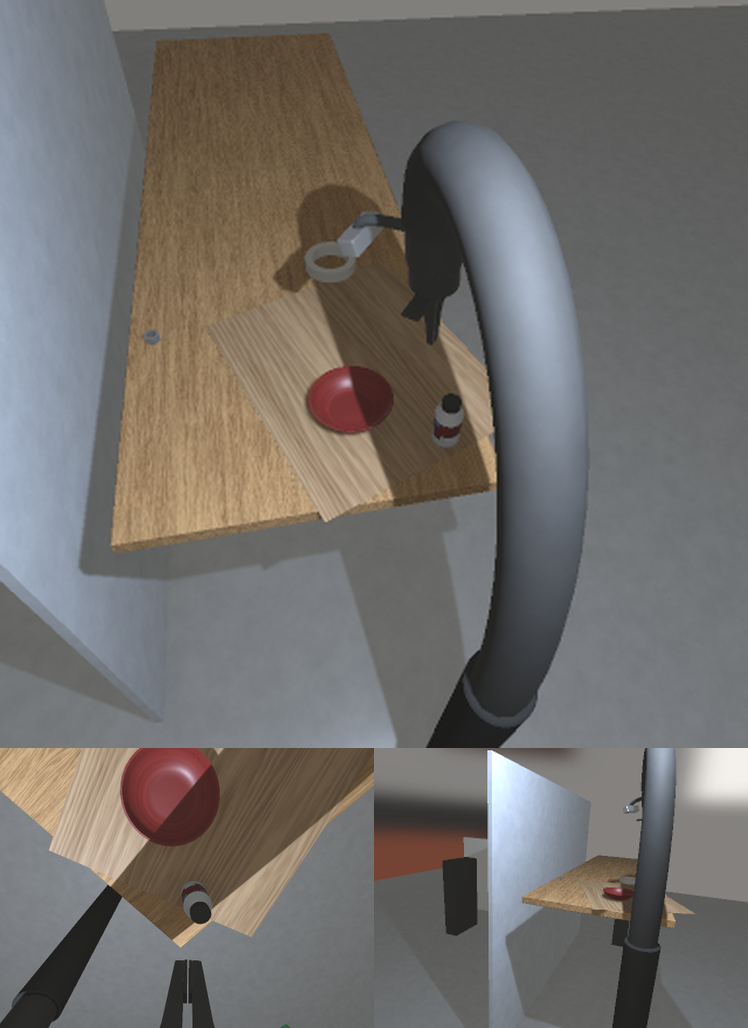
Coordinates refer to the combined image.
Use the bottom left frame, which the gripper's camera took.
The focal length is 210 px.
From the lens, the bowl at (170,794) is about 32 centimeters away.
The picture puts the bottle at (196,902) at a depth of 30 centimeters.
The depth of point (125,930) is 142 centimeters.
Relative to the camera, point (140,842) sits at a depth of 35 centimeters.
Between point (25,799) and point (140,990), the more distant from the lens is point (140,990).
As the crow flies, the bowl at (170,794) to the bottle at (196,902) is 17 centimeters.
